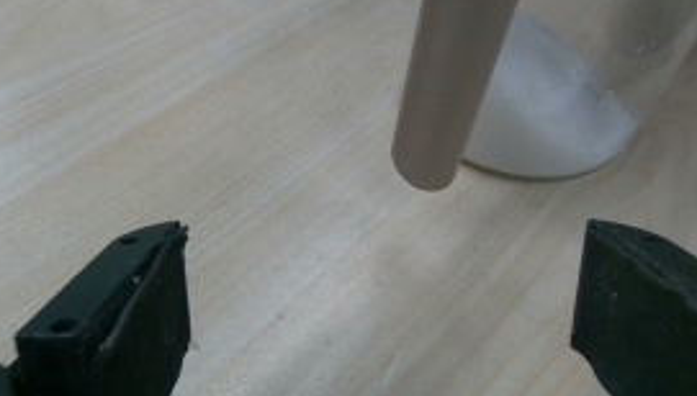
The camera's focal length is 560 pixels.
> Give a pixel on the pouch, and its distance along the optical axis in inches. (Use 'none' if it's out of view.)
none
> Give a pixel on the jar, and its distance along the optical axis in inches. (Use 'none' if it's out of view.)
567,99, 6.0 inches
